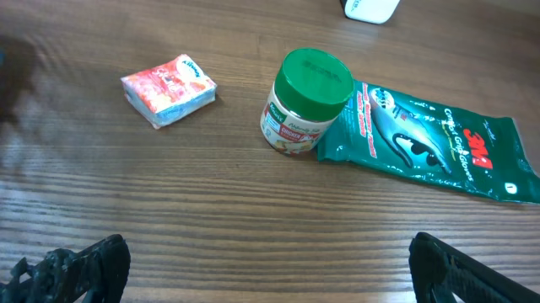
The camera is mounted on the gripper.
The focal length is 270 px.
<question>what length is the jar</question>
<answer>0.102 m</answer>
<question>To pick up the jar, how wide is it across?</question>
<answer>0.061 m</answer>
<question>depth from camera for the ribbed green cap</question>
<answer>0.228 m</answer>
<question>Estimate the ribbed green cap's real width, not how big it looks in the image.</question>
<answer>0.060 m</answer>
